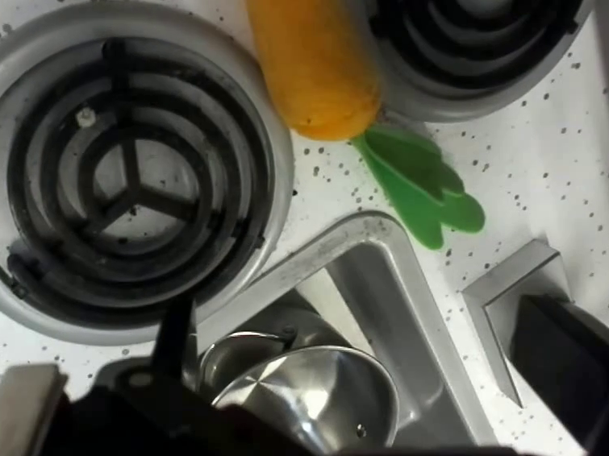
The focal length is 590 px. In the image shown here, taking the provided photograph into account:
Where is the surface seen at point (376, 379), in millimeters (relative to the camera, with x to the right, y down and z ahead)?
(40, 86, 334)

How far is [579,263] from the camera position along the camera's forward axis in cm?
35.8

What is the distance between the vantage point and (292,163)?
24.7 cm

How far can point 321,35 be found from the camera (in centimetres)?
20.4

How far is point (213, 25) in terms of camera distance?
0.22 meters

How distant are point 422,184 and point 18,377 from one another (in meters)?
0.18

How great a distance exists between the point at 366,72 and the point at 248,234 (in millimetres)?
81

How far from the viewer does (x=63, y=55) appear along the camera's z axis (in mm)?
198

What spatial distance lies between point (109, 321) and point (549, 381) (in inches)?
6.59

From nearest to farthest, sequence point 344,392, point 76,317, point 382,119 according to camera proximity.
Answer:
1. point 76,317
2. point 382,119
3. point 344,392

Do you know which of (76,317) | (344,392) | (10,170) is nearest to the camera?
(10,170)

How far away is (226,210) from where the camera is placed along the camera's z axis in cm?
23.8

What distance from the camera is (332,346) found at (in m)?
0.32

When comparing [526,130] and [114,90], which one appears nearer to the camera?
[114,90]

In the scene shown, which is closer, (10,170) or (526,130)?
(10,170)

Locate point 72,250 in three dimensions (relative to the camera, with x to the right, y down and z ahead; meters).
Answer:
(-0.089, 0.008, 0.220)

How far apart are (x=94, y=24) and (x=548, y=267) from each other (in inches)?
9.90

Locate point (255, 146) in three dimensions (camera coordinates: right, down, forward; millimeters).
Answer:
(-20, -32, 233)

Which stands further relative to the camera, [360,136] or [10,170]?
[360,136]

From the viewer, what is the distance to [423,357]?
34.0 centimetres

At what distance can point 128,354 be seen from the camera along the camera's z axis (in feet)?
0.85

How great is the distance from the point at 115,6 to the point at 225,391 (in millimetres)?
184

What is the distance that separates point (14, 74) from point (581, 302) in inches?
13.13
